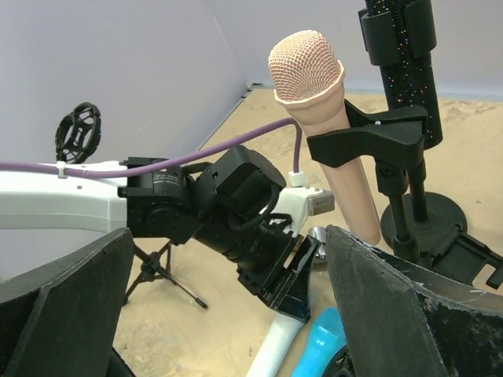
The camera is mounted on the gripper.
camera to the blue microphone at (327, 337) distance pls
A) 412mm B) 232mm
A
